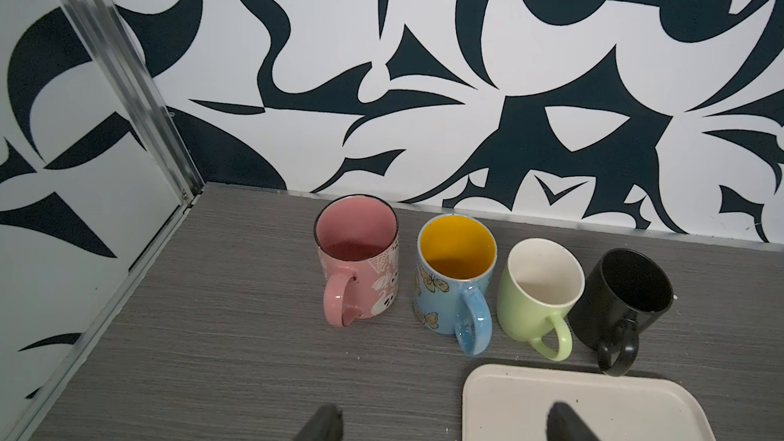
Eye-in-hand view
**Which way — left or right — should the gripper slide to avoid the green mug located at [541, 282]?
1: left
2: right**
1

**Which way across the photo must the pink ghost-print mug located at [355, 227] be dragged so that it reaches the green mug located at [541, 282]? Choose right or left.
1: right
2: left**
1

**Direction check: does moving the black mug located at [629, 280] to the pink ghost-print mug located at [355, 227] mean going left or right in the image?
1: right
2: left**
2

